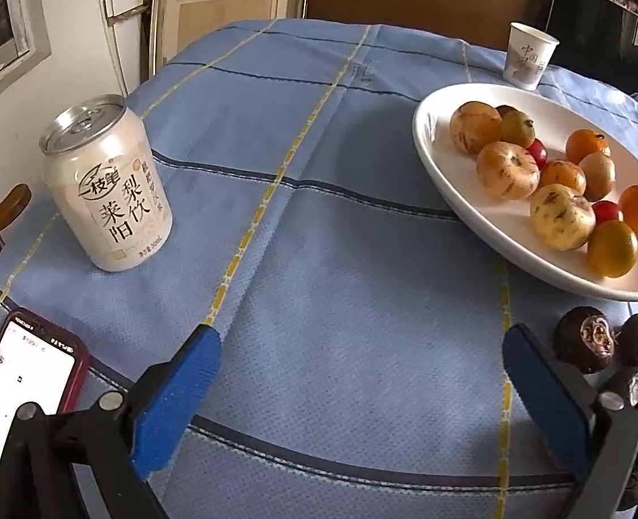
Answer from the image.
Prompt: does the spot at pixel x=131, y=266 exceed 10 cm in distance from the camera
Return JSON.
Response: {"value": true}

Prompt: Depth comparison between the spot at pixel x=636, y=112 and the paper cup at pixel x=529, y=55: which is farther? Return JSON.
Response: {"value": "spot at pixel x=636, y=112"}

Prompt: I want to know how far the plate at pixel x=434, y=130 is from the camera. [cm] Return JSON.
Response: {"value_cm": 24.7}

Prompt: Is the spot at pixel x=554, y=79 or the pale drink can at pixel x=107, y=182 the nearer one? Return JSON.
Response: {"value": "pale drink can at pixel x=107, y=182"}

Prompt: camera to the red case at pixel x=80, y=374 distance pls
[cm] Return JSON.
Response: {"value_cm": 14.7}

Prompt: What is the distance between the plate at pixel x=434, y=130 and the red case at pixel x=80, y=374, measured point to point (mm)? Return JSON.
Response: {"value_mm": 291}

